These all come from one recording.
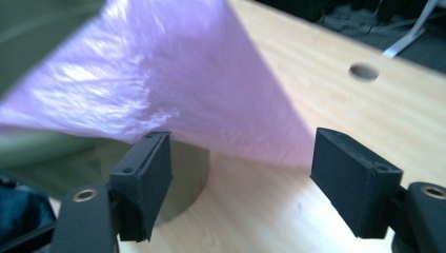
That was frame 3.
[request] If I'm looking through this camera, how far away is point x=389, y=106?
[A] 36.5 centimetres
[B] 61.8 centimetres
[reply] A
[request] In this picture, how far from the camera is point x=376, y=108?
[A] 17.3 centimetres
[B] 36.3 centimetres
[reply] B
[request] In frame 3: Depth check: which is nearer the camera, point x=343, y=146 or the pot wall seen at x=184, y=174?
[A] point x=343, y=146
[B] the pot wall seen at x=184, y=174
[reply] A
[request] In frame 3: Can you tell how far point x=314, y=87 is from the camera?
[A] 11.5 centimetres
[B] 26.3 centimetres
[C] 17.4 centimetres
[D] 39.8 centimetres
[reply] D
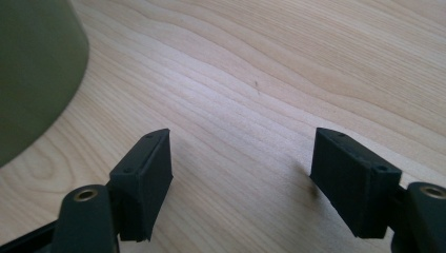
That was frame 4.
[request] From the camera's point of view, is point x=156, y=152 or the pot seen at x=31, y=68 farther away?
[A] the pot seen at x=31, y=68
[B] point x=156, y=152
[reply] A
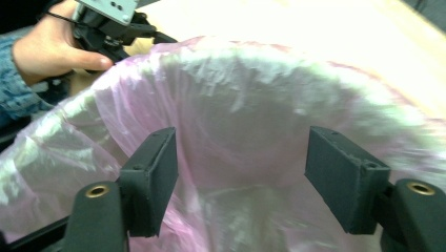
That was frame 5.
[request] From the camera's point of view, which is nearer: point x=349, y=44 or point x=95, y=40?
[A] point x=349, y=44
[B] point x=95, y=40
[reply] B
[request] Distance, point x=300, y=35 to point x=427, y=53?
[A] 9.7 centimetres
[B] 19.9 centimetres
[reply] B
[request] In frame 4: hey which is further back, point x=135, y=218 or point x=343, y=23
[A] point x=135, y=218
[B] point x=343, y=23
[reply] B
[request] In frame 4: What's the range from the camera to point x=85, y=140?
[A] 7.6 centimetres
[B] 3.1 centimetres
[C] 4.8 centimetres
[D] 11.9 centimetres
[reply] D
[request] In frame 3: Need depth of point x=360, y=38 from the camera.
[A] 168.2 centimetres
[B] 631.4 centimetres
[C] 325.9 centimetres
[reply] A
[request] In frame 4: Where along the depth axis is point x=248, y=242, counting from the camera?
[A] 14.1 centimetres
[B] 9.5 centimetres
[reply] B
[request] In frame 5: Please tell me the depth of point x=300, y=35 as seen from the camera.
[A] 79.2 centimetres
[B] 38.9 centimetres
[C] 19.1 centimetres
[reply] B
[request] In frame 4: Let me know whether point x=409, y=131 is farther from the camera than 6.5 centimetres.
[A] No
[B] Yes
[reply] B
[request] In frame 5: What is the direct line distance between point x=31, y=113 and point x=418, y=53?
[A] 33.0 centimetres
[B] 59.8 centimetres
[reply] B
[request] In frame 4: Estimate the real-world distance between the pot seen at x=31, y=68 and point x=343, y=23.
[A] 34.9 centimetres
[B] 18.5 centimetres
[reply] B
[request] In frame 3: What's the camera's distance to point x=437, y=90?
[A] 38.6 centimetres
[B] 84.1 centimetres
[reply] A
